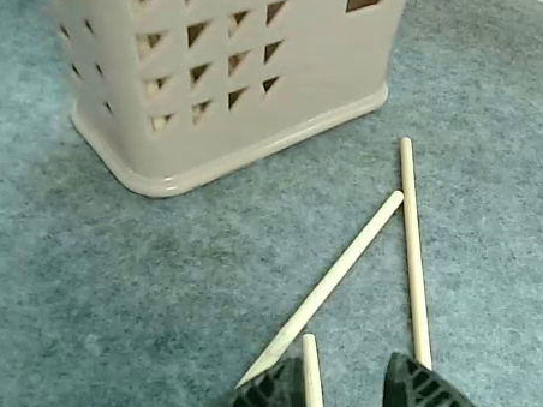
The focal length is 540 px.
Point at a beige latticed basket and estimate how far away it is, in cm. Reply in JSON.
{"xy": [226, 73], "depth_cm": 21.5}
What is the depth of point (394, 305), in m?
0.223
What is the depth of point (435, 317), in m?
0.223
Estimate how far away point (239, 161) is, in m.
0.251
